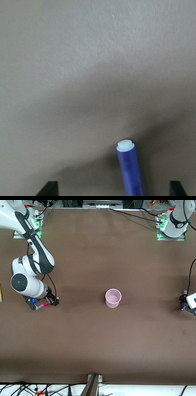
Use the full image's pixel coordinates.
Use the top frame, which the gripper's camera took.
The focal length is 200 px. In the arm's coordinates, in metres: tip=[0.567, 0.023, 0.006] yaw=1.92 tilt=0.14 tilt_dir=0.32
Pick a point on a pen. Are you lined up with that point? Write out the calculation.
Pen: at (133, 192)
Going straight down, the gripper lands at: (114, 177)
Gap right in the picture ~ 0.016 m
Gap up in the picture ~ -0.007 m
Picture right, in the arm's axes = (cos(yaw), sin(yaw)) = (cos(1.92), sin(1.92)) = (-0.342, 0.940)
Picture up, in the arm's axes = (-sin(yaw), cos(yaw)) = (-0.940, -0.342)
Move = gap right * picture right + gap up * picture up = 0.016 * (-0.342, 0.940) + (-0.007) * (-0.940, -0.342) = (0.001, 0.017) m
Goal = tip + move = (0.567, 0.023) + (0.001, 0.017) = (0.568, 0.040) m
Length of the move = sqrt(0.001**2 + 0.017**2) = 0.017 m
Lined up (within 0.02 m)? 0.017 < 0.02, so yes
